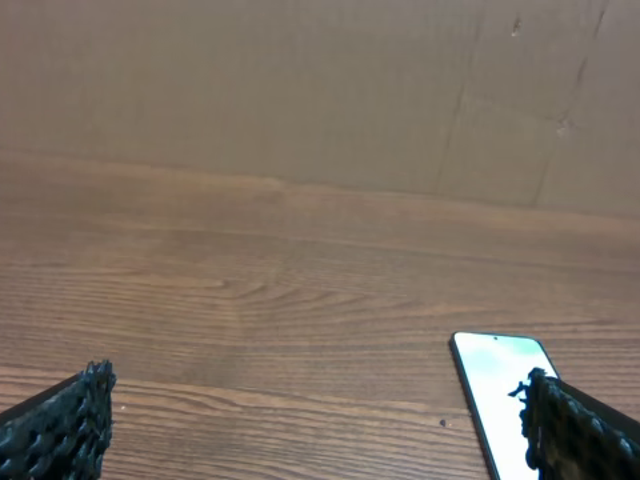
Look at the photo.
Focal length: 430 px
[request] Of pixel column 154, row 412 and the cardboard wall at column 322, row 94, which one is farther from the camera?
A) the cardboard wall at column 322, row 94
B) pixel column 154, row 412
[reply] A)
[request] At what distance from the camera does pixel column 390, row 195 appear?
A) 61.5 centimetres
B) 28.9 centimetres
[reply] A)
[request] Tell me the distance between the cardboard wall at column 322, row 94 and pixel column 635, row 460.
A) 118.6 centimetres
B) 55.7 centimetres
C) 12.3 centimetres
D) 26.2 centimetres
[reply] B)
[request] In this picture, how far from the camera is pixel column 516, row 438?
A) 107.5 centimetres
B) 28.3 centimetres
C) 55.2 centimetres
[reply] B)
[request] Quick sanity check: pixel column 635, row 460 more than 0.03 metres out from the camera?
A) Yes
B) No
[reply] A)
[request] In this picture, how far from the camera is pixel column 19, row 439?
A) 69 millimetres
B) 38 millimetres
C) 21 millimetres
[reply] A)
